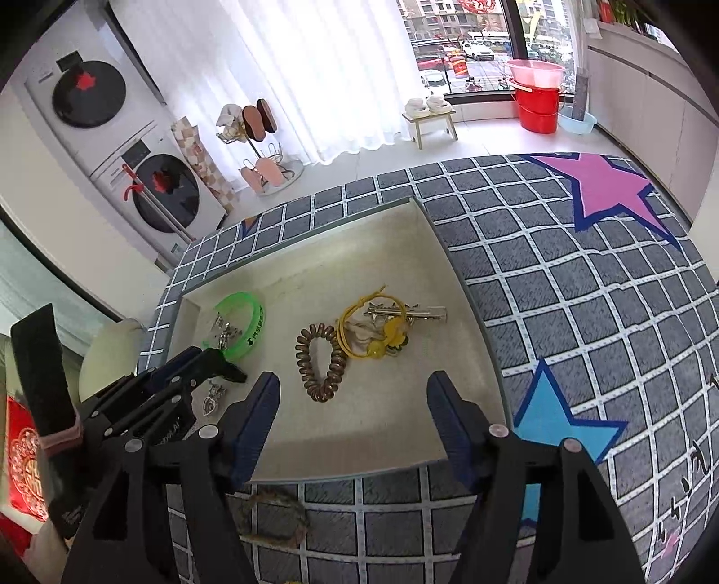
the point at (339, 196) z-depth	33 centimetres
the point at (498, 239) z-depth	22 centimetres
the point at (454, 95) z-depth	127 centimetres
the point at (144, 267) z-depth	84 centimetres
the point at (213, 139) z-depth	148 centimetres
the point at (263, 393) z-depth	10 centimetres
